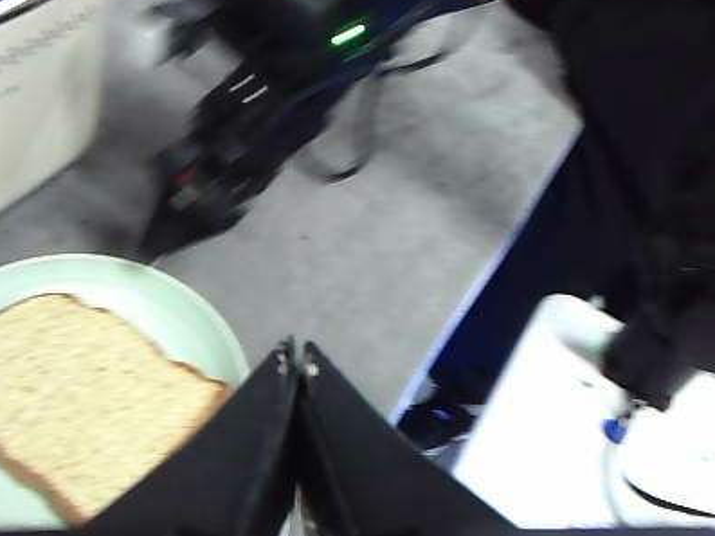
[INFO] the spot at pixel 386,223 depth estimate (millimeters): 667
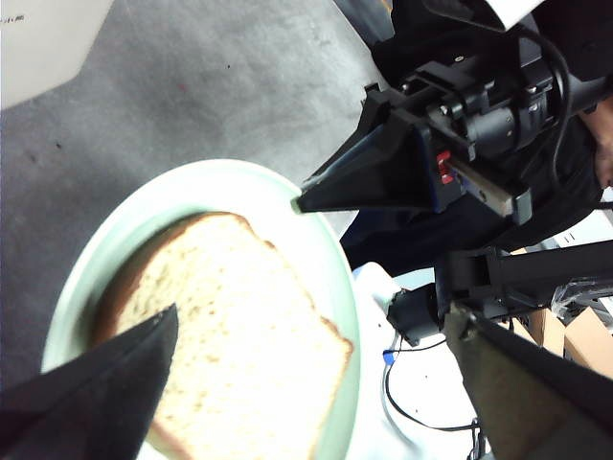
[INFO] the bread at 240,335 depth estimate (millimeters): 212
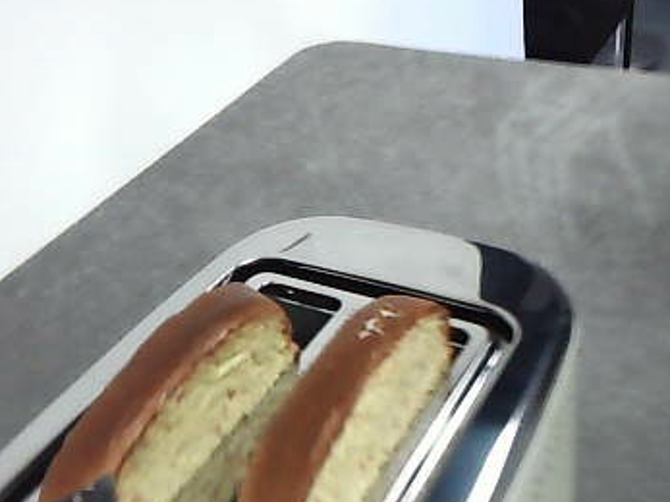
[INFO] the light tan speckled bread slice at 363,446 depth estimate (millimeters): 245
